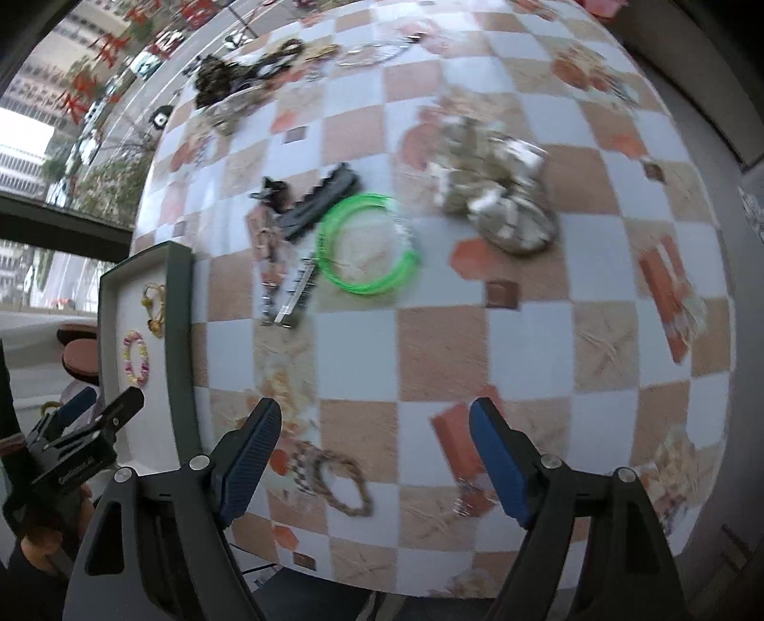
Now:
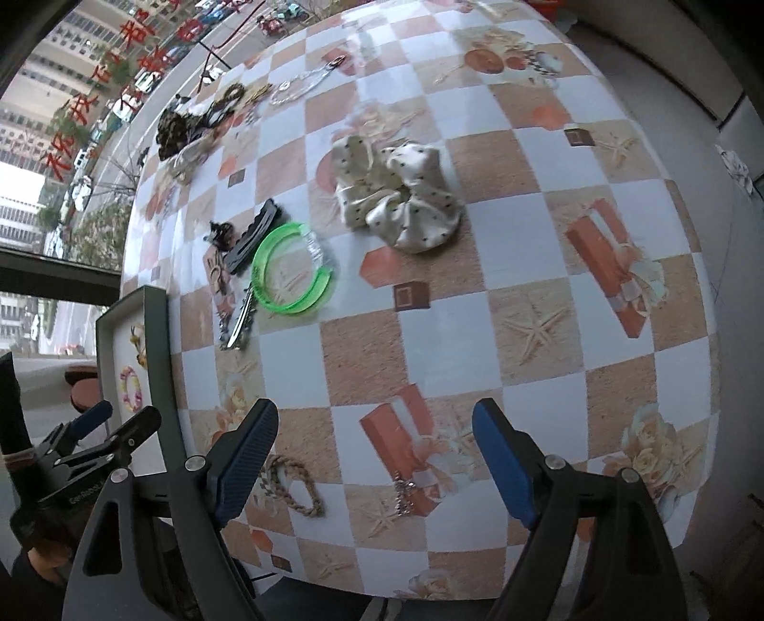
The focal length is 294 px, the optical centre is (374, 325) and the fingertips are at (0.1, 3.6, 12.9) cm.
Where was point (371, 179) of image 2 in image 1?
[477, 166]
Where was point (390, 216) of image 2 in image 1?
[497, 209]
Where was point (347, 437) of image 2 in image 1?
[413, 435]
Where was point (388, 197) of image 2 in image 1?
[497, 190]
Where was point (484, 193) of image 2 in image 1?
[573, 206]
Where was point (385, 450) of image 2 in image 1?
[453, 451]
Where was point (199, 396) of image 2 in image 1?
[226, 374]
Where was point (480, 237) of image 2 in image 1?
[569, 248]
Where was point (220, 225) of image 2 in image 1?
[274, 183]
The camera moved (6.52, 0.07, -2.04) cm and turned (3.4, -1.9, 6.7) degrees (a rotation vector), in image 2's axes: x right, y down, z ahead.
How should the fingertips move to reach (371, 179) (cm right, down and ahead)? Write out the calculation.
Same point in image 1: (477, 166)
Lens distortion: too large to triangulate
Depth by eye ~ 19.3 cm
Right of the camera ~ -0.2 cm
Down from the camera ~ -10.5 cm
From the fingertips = (right, down, depth) - fingertips = (-0.2, -10.5, 19.3) - (0.1, 3.6, 12.9) = (-0.3, -14.1, 6.4) cm
Between the fingers? no
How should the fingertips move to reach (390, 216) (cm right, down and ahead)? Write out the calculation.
Same point in image 1: (497, 209)
Lens distortion: too large to triangulate
Depth by eye ~ 19.0 cm
Right of the camera ~ 1.1 cm
Down from the camera ~ -7.5 cm
From the fingertips = (right, down, depth) - fingertips = (1.1, -7.5, 19.0) - (0.1, 3.6, 12.9) = (1.0, -11.1, 6.1) cm
Between the fingers? no
